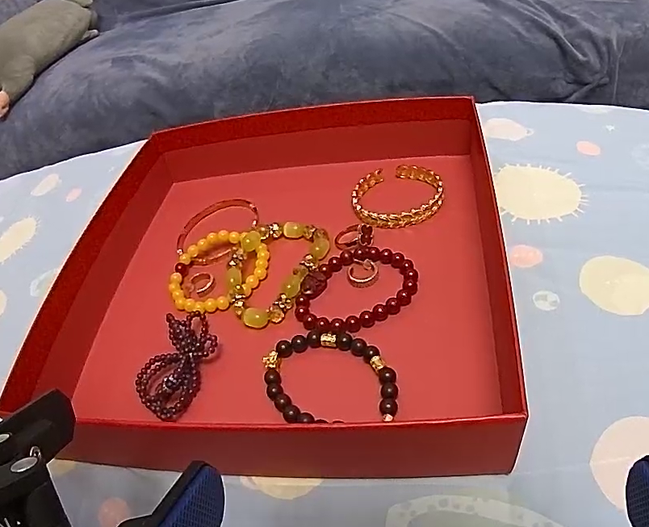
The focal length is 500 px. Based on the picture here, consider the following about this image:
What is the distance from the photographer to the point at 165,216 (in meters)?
0.365

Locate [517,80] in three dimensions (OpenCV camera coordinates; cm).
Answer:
(30.9, -31.8, 76.0)

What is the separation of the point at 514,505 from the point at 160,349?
0.659ft

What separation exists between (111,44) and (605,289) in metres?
1.160

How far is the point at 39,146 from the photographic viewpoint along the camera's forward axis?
92.5 centimetres

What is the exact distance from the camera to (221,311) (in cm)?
28.3

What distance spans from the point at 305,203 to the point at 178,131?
12.1 cm

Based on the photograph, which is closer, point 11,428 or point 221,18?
point 11,428

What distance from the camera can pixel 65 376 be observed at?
0.257 meters

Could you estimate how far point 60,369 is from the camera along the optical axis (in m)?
0.254

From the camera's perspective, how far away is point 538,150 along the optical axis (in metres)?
0.342

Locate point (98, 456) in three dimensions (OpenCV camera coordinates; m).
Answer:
(-0.115, 0.088, 0.215)

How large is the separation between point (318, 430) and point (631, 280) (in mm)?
193

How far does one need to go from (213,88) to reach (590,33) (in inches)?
25.61

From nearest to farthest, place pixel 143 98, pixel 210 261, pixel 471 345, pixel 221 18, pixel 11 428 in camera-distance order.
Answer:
pixel 11 428 → pixel 471 345 → pixel 210 261 → pixel 143 98 → pixel 221 18

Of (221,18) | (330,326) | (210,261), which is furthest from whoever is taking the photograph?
(221,18)

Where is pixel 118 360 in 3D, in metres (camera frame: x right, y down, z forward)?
(-0.123, 0.052, 0.272)

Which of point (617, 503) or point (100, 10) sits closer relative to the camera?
point (617, 503)

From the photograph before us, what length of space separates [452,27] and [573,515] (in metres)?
0.778

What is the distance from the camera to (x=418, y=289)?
0.865 feet

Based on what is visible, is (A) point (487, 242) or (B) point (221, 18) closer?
(A) point (487, 242)

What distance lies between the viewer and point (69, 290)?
0.271m

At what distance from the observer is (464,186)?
321 millimetres
